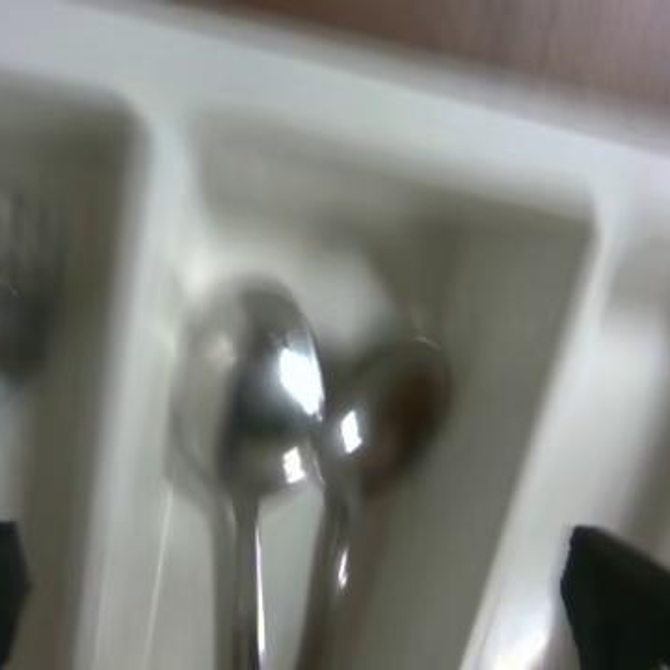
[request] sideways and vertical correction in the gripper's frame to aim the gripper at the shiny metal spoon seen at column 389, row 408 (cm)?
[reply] 3 centimeters to the right, then 3 centimeters down.
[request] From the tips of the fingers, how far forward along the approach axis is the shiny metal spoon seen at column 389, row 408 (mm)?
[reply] 95 millimeters.
